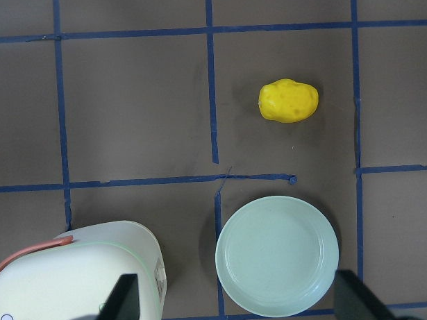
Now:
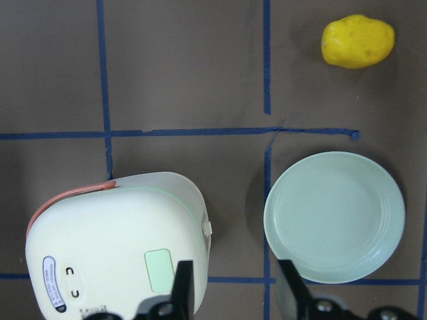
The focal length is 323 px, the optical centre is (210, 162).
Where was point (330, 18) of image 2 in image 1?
[266, 79]
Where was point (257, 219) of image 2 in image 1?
[210, 260]
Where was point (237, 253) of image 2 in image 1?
[192, 293]
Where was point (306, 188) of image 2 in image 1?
[253, 229]
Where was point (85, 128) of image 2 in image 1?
[43, 181]
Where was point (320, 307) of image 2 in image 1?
on the gripper
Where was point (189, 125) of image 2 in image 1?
[144, 175]
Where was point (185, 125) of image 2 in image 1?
[140, 176]
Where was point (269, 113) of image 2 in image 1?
[217, 162]
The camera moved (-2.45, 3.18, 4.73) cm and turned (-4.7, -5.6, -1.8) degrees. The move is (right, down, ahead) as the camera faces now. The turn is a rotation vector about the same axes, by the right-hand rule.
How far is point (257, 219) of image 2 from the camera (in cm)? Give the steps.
Match in image 1: (210, 260)
Lens distortion: small
Without the rotation = (210, 260) rotated by (4.7, 5.6, 1.8) degrees = (239, 232)
Parallax in x = 239 - 257 = -18 px
Pixels from centre = 239 - 210 = 29 px
Depth = (focal length * move right - pixels from centre * move ahead) / parallax = (323 * (-2.45) - 29 * 4.73) / (-18) = (-791.35 - 137.17) / (-18) = -928.52 / (-18) = 51.6 cm
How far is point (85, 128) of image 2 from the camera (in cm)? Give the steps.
Match in image 1: (43, 181)
Lens distortion: small
Without the rotation = (43, 181) rotated by (4.7, 5.6, 1.8) degrees = (81, 150)
Parallax in y = 150 - 128 = 22 px
Pixels from centre = 150 - 162 = -12 px
Depth = (focal length * move down - pixels from centre * move ahead) / parallax = (323 * 3.18 - (-12) * 4.73) / 22 = (1027.14 - (-56.76)) / 22 = 1083.9 / 22 = 49.3 cm
